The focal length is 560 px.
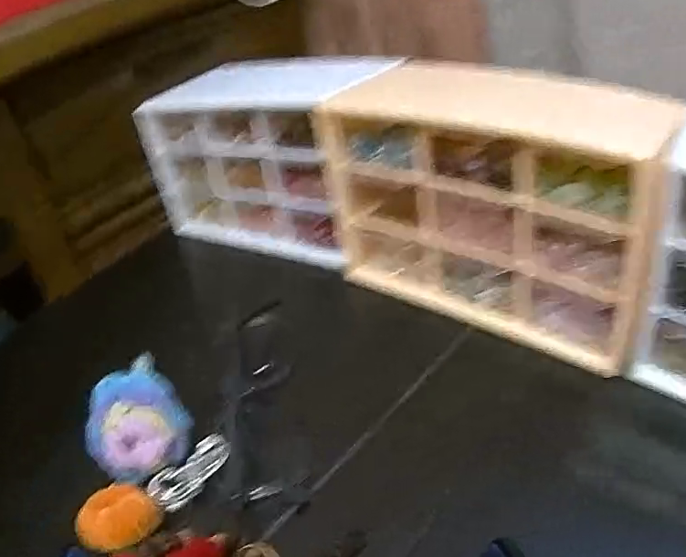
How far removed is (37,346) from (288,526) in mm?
256

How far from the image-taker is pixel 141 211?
0.60 metres

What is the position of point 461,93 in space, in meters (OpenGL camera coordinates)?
(0.064, 0.100, -0.286)

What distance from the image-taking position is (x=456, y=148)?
270 millimetres

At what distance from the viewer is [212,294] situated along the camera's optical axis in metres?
0.38

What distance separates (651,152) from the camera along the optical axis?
203mm

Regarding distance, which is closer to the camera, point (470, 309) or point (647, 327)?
point (647, 327)

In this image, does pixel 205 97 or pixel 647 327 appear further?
pixel 205 97

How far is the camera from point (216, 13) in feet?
1.96

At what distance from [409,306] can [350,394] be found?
7.9cm

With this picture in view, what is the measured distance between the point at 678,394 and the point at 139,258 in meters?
0.40

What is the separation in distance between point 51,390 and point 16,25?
0.31 m

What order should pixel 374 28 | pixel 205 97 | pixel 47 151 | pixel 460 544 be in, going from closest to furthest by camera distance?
1. pixel 460 544
2. pixel 205 97
3. pixel 47 151
4. pixel 374 28

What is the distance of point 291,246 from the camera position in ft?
1.32

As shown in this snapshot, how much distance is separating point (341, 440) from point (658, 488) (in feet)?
0.48

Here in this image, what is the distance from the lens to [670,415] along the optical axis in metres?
0.23

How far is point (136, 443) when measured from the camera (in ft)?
0.75

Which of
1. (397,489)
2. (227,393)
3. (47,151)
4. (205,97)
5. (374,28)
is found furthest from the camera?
(374,28)

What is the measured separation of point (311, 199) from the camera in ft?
1.21

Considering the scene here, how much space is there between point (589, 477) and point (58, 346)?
1.126 ft

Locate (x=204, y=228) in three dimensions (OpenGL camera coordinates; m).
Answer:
(-0.114, 0.043, -0.458)

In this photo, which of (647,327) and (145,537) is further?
(647,327)

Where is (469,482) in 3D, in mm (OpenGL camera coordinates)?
(55, -84, -222)
